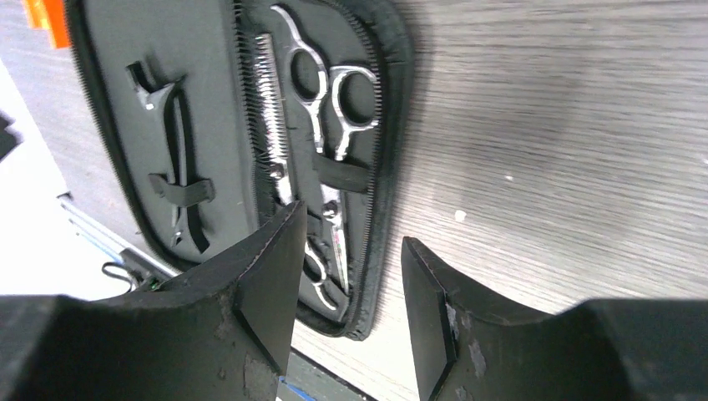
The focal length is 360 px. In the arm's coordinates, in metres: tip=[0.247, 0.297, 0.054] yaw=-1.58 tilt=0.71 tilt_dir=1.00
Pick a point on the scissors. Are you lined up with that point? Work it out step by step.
Scissors: pixel (340, 71)
Spot straight below the gripper: (394, 205)
Gap right in the picture ≈ -0.025 m
Gap up in the picture ≈ 0.061 m
Picture right, in the arm's axes = (cos(yaw), sin(yaw)) = (cos(-1.58), sin(-1.58)) = (-0.009, -1.000)
Picture up, in the arm's axes = (-sin(yaw), cos(yaw)) = (1.000, -0.009)
Move = gap right × picture right + gap up × picture up = -0.025 × (-0.009, -1.000) + 0.061 × (1.000, -0.009) = (0.061, 0.024) m
New position = tip + move = (0.247, 0.297) + (0.061, 0.024) = (0.308, 0.321) m
Distance to move = √(0.061² + 0.024²) = 0.066 m
Lined up (within 0.02 m)? 0.066 ≥ 0.02, so no
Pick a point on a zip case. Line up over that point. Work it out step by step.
Zip case: pixel (249, 92)
Spot straight below the gripper: (394, 205)
Gap right in the picture ≈ -0.085 m
Gap up in the picture ≈ 0.043 m
Picture right, in the arm's axes = (cos(yaw), sin(yaw)) = (cos(-1.58), sin(-1.58)) = (-0.009, -1.000)
Picture up, in the arm's axes = (-sin(yaw), cos(yaw)) = (1.000, -0.009)
Move = gap right × picture right + gap up × picture up = -0.085 × (-0.009, -1.000) + 0.043 × (1.000, -0.009) = (0.044, 0.085) m
New position = tip + move = (0.247, 0.297) + (0.044, 0.085) = (0.291, 0.382) m
Distance to move = √(0.044² + 0.085²) = 0.096 m
Lined up to begin with (within 0.02 m)? 0.096 ≥ 0.02, so no
